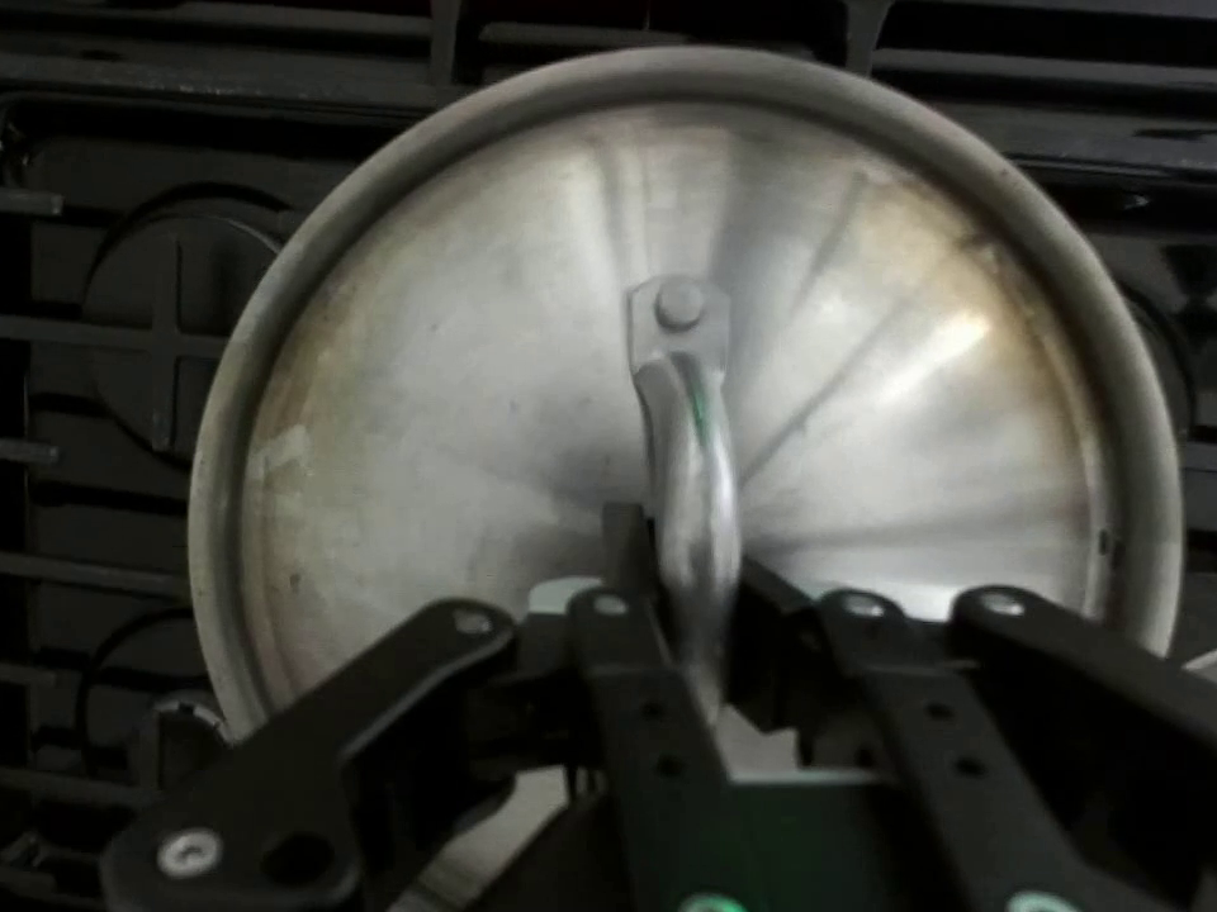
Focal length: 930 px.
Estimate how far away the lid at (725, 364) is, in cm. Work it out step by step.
Physical size ≈ 18.5 cm
Edges: (206, 411), (1135, 328)
Size in pixels = √((1135 - 206)² + (411 - 328)²) = 933 px
Distance = focal length · physical size / size in pixels = 930 · 18.5 / 933 = 18.4 cm
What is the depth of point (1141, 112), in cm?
35.2
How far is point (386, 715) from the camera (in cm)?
10.3
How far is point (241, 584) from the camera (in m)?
0.201
